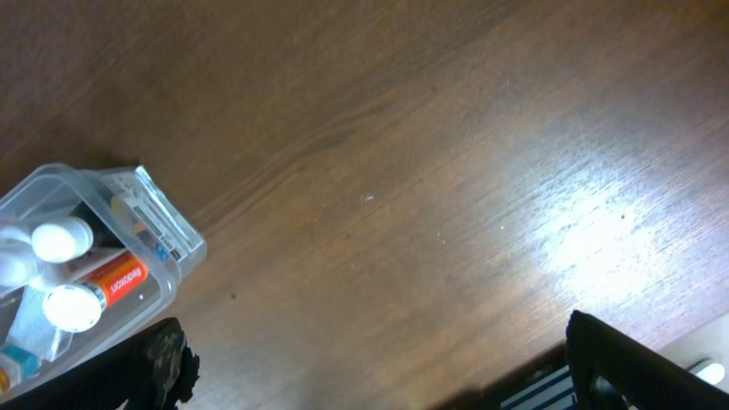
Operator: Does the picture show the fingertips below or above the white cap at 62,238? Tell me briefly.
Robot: The fingertips appear below the white cap at 62,238 in the picture.
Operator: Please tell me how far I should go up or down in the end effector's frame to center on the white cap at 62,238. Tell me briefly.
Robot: The gripper should go 2.2 in down.
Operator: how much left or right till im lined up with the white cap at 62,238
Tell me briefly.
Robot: 8.2 in left or so.
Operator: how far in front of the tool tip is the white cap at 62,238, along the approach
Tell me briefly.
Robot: 5.8 in.
